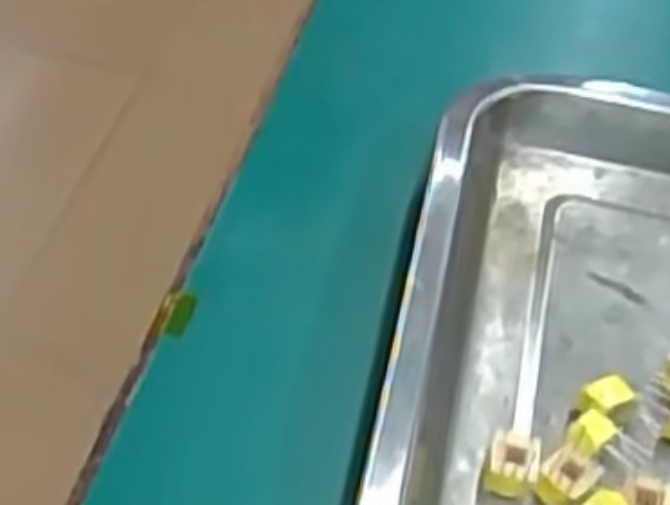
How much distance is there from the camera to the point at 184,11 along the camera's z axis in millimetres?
1809

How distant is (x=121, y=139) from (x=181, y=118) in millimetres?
99

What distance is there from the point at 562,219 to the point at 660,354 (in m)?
0.061

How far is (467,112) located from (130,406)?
0.160 meters

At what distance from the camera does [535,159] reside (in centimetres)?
44.7

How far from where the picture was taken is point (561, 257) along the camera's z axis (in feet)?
1.366

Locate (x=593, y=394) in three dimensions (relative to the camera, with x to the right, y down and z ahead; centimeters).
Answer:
(7.7, 4.3, 36.3)

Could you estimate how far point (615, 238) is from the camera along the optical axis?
1.396 feet

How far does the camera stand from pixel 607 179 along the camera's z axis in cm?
44.5

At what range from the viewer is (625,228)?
16.85 inches

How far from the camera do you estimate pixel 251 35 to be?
173.1cm

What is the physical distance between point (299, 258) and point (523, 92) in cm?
10.2

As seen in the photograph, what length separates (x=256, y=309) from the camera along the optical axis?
0.396 m

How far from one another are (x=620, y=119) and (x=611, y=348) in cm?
9.3

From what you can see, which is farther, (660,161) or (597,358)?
(660,161)

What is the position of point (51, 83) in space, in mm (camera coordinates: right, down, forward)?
(-433, -256, 1822)

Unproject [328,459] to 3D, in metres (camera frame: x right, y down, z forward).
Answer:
(-0.002, 0.060, 0.347)

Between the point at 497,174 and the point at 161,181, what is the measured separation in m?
1.327

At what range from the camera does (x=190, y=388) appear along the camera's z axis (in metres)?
0.369
